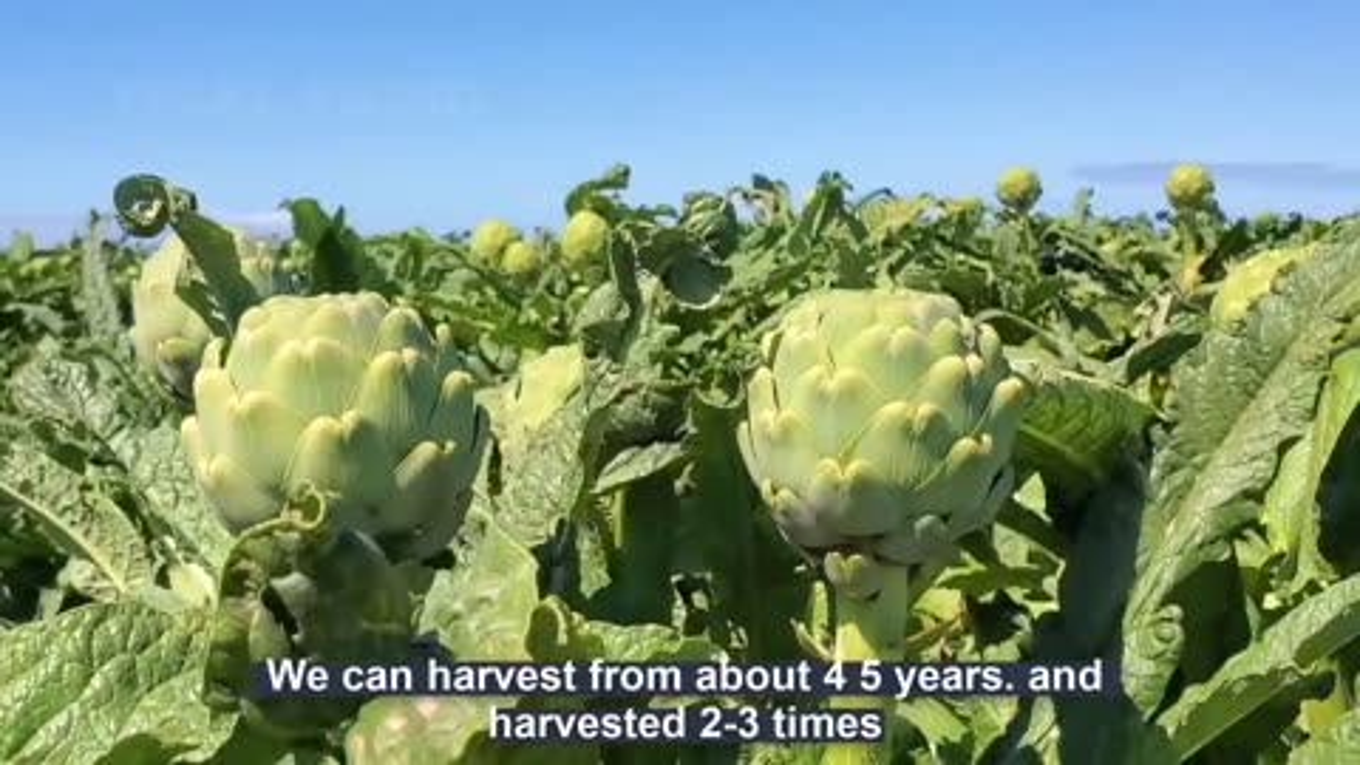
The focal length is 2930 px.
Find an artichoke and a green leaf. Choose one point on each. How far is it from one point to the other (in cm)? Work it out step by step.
Artichoke: at (338, 420), depth ≈ 106.2 cm
Green leaf: at (304, 616), depth ≈ 98.7 cm
Gap across the image ≈ 6.5 cm
Depth gap = 106.2 − 98.7 = 7.5 cm
Total distance = √(gap across the image² + depth gap²) = √(6.5² + 7.5²) = 9.9 cm
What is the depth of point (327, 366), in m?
1.067
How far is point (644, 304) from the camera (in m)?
1.400
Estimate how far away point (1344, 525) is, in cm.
139.7
